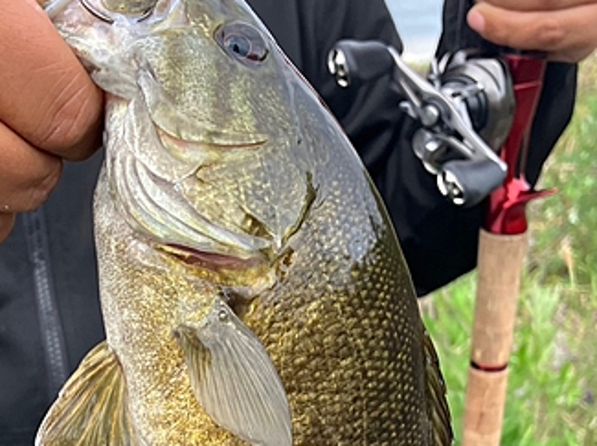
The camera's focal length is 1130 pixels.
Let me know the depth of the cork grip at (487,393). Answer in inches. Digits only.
26.2

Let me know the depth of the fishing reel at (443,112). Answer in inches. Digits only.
22.5

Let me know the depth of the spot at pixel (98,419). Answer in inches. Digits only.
17.8

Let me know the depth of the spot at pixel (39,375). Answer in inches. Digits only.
21.9

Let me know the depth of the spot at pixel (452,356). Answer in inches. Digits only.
32.5

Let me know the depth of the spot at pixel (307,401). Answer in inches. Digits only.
17.2

